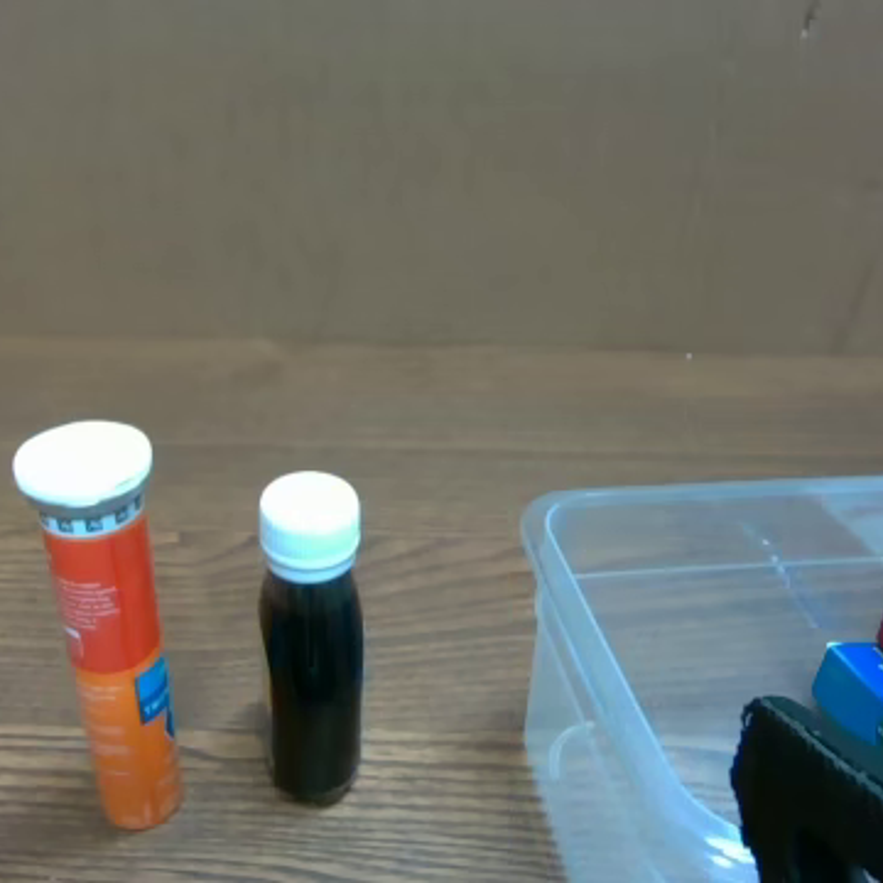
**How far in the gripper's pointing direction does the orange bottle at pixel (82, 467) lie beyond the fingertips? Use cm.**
approximately 11 centimetres

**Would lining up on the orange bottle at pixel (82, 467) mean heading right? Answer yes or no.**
no

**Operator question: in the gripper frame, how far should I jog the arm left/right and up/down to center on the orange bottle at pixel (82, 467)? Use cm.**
7 centimetres left, 2 centimetres down

